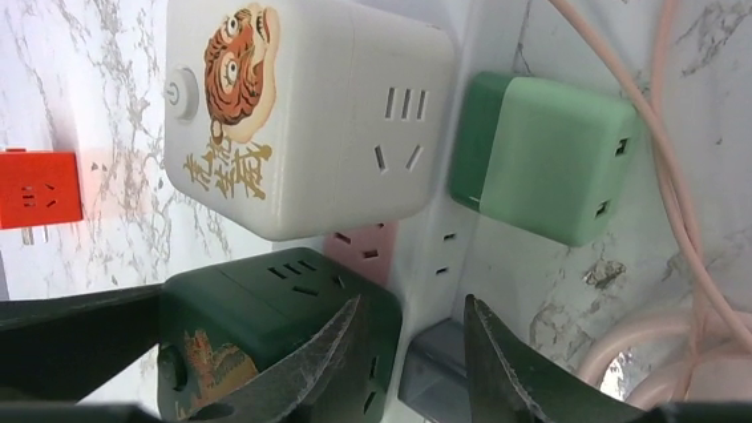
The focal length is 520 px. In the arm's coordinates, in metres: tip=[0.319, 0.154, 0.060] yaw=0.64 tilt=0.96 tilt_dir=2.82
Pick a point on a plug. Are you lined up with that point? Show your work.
Plug: pixel (545, 146)
Going straight down, the gripper lands at: (502, 282)
Offset right in the picture ≈ 0.029 m
Offset up in the picture ≈ 0.046 m
Picture right, in the arm's axes = (cos(yaw), sin(yaw)) = (cos(0.64), sin(0.64)) = (0.802, 0.597)
Picture up, in the arm's axes = (-sin(yaw), cos(yaw)) = (-0.597, 0.802)
Move = offset right × picture right + offset up × picture up = 0.029 × (0.802, 0.597) + 0.046 × (-0.597, 0.802) = (-0.004, 0.054) m
New position = tip + move = (0.319, 0.154) + (-0.004, 0.054) = (0.315, 0.208) m
Distance to move = √((-0.004)² + 0.054²) = 0.054 m
Lined up (within 0.02 m)? 0.054 ≥ 0.02, so no
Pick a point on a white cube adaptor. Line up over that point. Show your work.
White cube adaptor: pixel (306, 97)
Going straight down, the gripper lands at: (502, 282)
Offset right in the picture ≈ 0.000 m
Offset up in the picture ≈ 0.055 m
Picture right, in the arm's axes = (cos(yaw), sin(yaw)) = (cos(0.64), sin(0.64)) = (0.802, 0.597)
Picture up, in the arm's axes = (-sin(yaw), cos(yaw)) = (-0.597, 0.802)
Move = offset right × picture right + offset up × picture up = 0.000 × (0.802, 0.597) + 0.055 × (-0.597, 0.802) = (-0.033, 0.044) m
New position = tip + move = (0.319, 0.154) + (-0.033, 0.044) = (0.286, 0.198) m
Distance to move = √((-0.033)² + 0.044²) = 0.055 m
Lined up before moving (within 0.02 m)? 0.055 ≥ 0.02, so no
